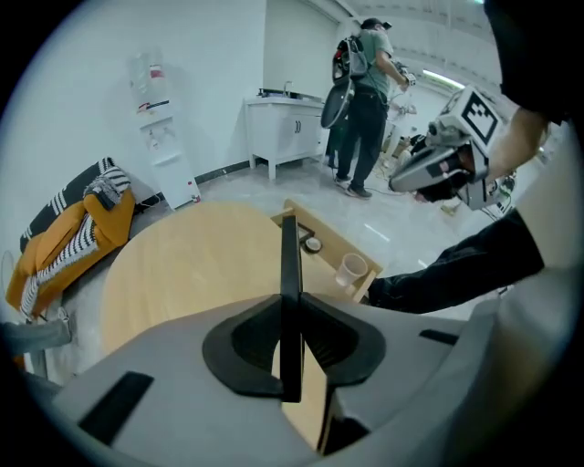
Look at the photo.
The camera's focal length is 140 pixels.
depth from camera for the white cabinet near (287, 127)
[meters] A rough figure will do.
approx. 1.14 meters
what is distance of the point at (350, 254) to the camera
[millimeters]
approx. 352 millimeters
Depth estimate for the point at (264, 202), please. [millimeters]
approx. 1112 millimeters
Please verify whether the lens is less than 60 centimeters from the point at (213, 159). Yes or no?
no
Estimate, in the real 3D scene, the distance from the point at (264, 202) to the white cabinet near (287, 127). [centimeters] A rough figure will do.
approx. 78 centimeters
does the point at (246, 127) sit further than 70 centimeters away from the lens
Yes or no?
yes
